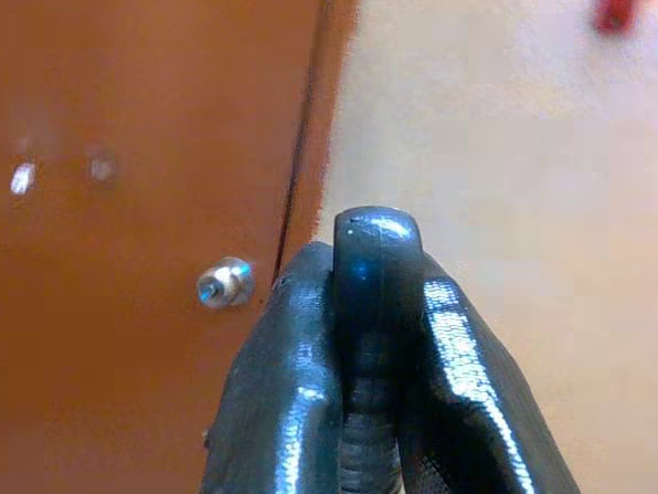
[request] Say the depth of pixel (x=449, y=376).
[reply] I'd estimate 60 millimeters.
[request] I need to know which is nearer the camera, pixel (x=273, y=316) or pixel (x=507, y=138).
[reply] The closer one is pixel (x=273, y=316).
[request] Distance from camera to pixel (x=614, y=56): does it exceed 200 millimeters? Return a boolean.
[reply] true
